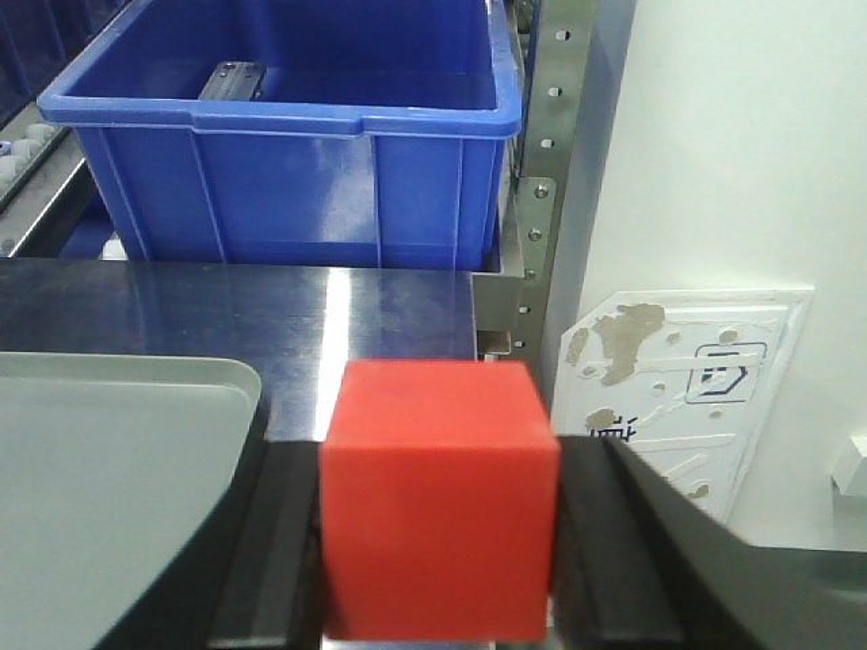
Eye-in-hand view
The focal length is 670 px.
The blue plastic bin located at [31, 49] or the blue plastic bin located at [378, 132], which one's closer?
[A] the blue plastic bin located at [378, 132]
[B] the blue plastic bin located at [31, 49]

[A] the blue plastic bin located at [378, 132]

